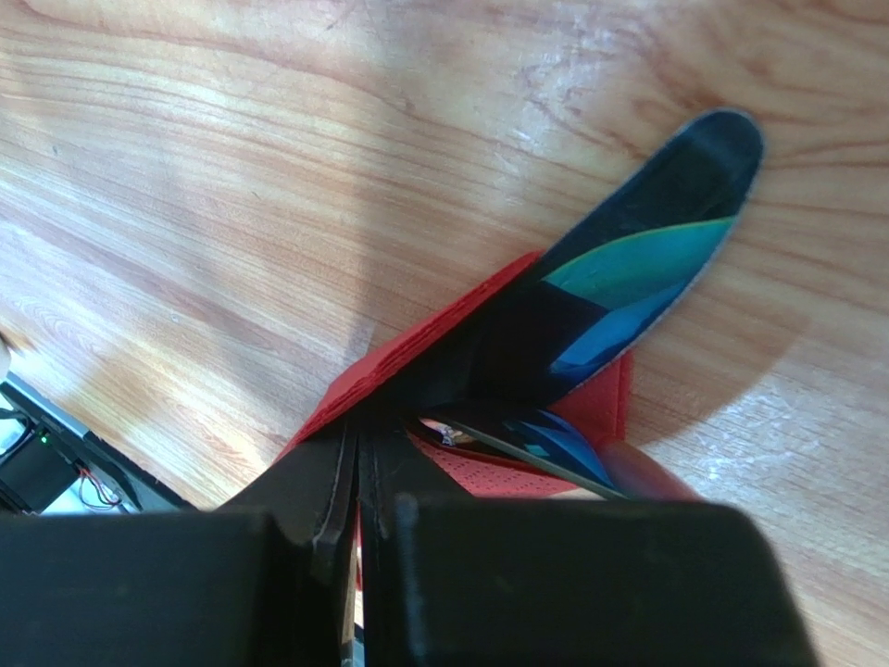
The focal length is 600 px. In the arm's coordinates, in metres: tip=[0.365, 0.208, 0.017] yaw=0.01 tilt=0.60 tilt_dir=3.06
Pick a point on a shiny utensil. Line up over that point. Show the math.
Shiny utensil: pixel (646, 229)
Spot straight below the gripper: (375, 380)
Gap right in the image: about 0.047 m
Gap up in the image: about 0.072 m
Image right, in the arm's axes = (cos(yaw), sin(yaw)) = (cos(0.01), sin(0.01)) = (1.000, 0.010)
Image up, in the arm's axes = (-sin(yaw), cos(yaw)) = (-0.010, 1.000)
Move = gap right * image right + gap up * image up = 0.047 * (1.000, 0.010) + 0.072 * (-0.010, 1.000) = (0.046, 0.072) m
New position = tip + move = (0.365, 0.208) + (0.046, 0.072) = (0.411, 0.280) m
Length of the move = sqrt(0.046^2 + 0.072^2) = 0.085 m
Lined up to begin with (within 0.02 m)? 0.085 >= 0.02, so no
